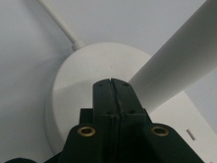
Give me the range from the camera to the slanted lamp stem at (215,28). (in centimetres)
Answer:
Around 7.4 cm.
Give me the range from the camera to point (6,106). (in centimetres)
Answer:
Around 13.5 cm.
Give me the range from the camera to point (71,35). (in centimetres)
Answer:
Around 16.4 cm.
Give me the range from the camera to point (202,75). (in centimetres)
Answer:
Around 9.1 cm.
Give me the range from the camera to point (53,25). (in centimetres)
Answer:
Around 18.2 cm.
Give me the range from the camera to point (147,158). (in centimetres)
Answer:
Around 6.8 cm.
